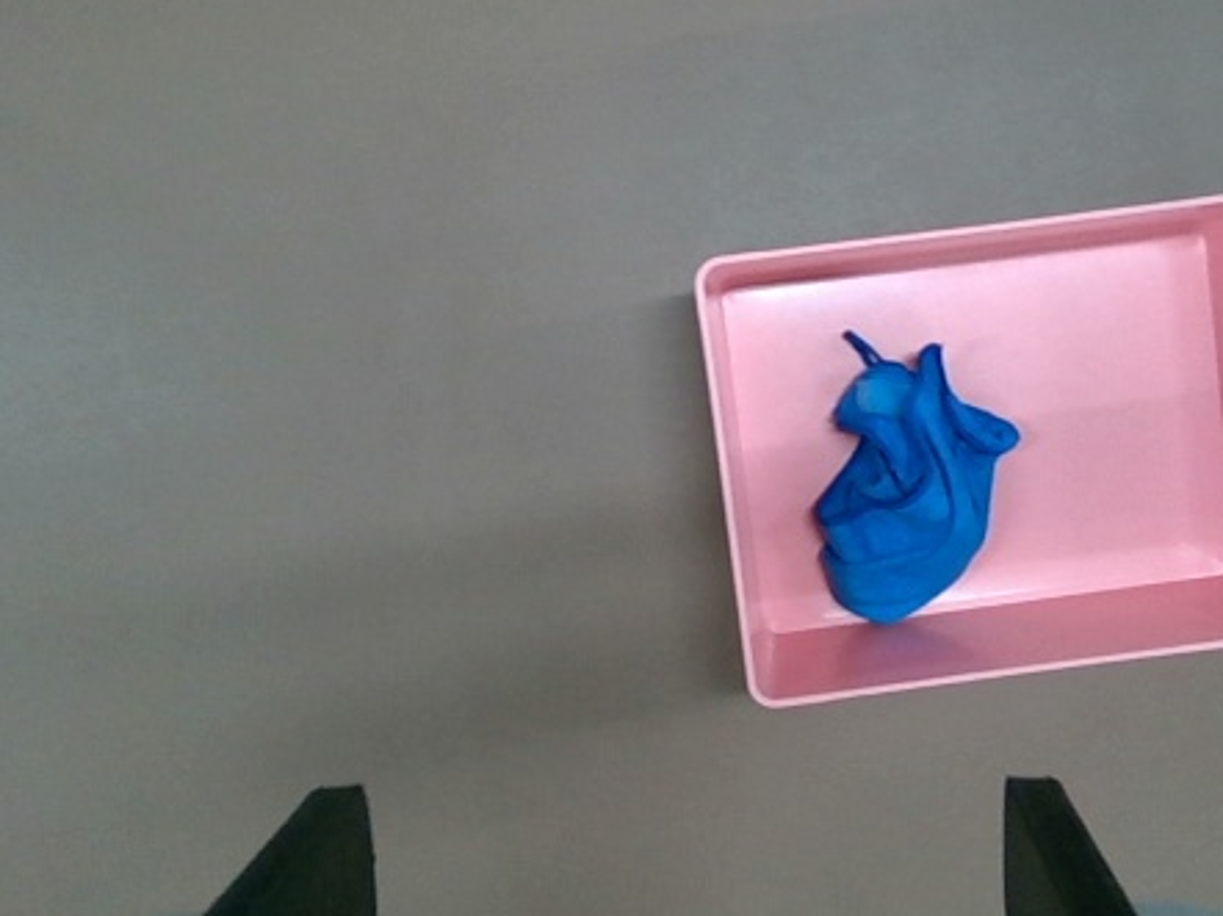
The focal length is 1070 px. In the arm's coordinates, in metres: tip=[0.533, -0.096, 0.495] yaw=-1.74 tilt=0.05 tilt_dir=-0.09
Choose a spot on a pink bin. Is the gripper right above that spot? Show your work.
Pink bin: pixel (731, 518)
Going straight down, the gripper lands at: (737, 464)
Error right in the picture ≈ -0.002 m
Error up in the picture ≈ -0.024 m
Picture right, in the arm's axes = (cos(yaw), sin(yaw)) = (cos(-1.74), sin(-1.74)) = (-0.168, -0.986)
Picture up, in the arm's axes = (-sin(yaw), cos(yaw)) = (0.986, -0.168)
Move = error right × picture right + error up × picture up = -0.002 × (-0.168, -0.986) + (-0.024) × (0.986, -0.168) = (-0.023, 0.006) m
New position = tip + move = (0.533, -0.096) + (-0.023, 0.006) = (0.510, -0.090) m
Length of the move = √((-0.023)² + 0.006²) = 0.024 m
Lined up (within 0.02 m)? 0.024 ≥ 0.02, so no
